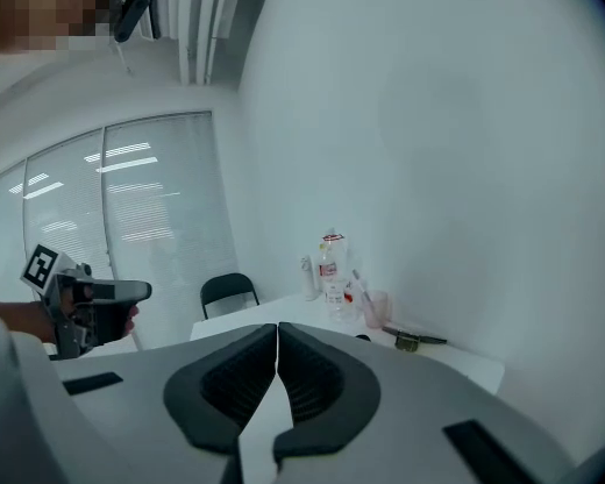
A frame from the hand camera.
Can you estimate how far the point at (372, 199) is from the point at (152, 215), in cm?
approx. 164.3 centimeters
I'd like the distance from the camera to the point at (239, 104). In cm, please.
approx. 150.2 centimeters
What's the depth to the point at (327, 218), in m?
approx. 0.697 meters
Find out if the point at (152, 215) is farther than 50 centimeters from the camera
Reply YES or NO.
YES
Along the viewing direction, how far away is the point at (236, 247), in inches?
approx. 58.9 inches
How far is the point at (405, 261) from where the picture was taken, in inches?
approx. 17.3 inches
